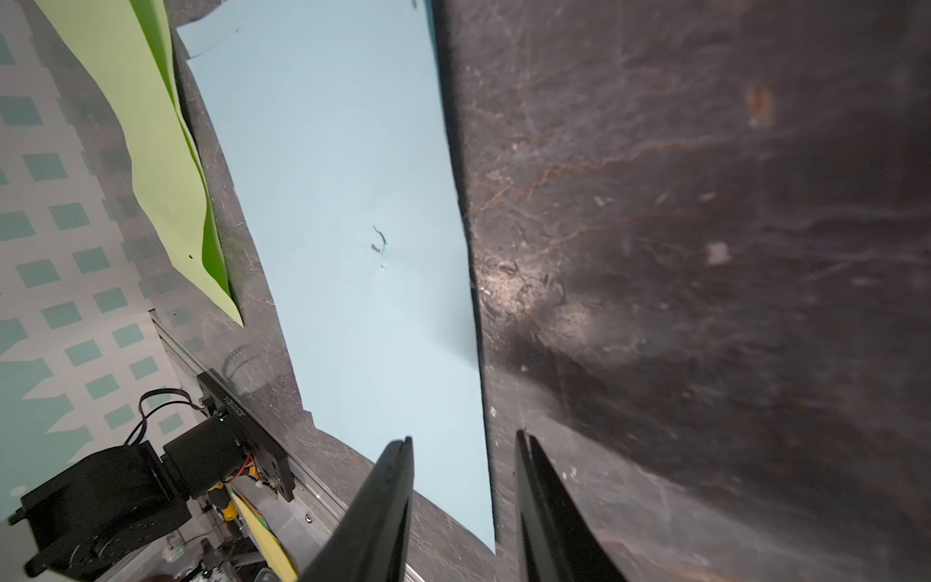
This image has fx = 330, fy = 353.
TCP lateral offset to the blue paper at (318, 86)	Left 5 cm
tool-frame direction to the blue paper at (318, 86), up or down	Up
